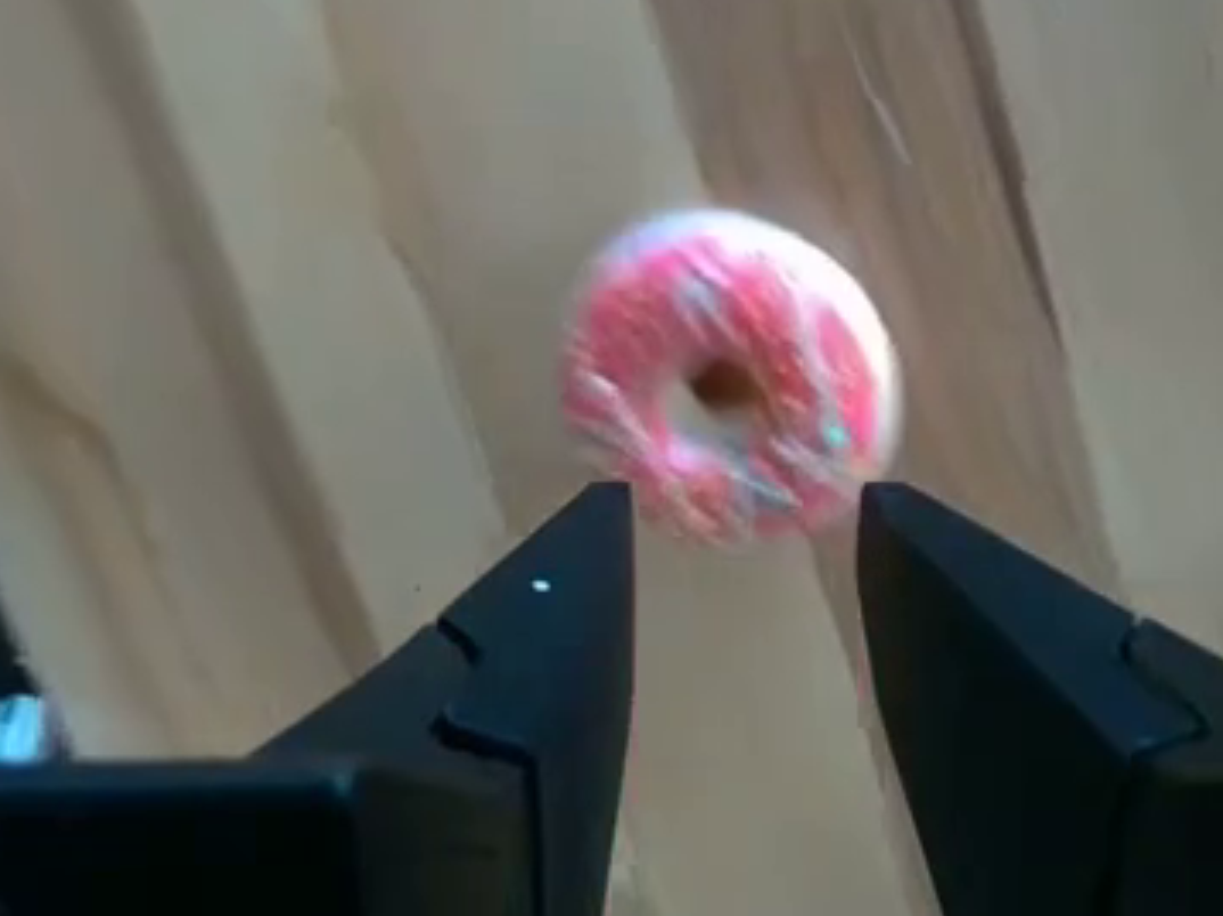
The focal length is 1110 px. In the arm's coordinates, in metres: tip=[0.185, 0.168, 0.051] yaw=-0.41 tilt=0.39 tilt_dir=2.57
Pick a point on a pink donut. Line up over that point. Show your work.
Pink donut: at (725, 353)
Where the gripper would land: (873, 366)
Offset right in the image ≈ -0.020 m
Offset up in the image ≈ 0.001 m
Image right, in the arm's axes = (cos(yaw), sin(yaw)) = (cos(-0.41), sin(-0.41)) = (0.917, -0.399)
Image up, in the arm's axes = (-sin(yaw), cos(yaw)) = (0.399, 0.917)
Move = offset right × image right + offset up × image up = -0.020 × (0.917, -0.399) + 0.001 × (0.399, 0.917) = (-0.018, 0.009) m
New position = tip + move = (0.185, 0.168) + (-0.018, 0.009) = (0.167, 0.177) m
Length of the move = √((-0.018)² + 0.009²) = 0.02012 m
Lined up before the move (within 0.02 m)? 0.02012 ≥ 0.02, so no
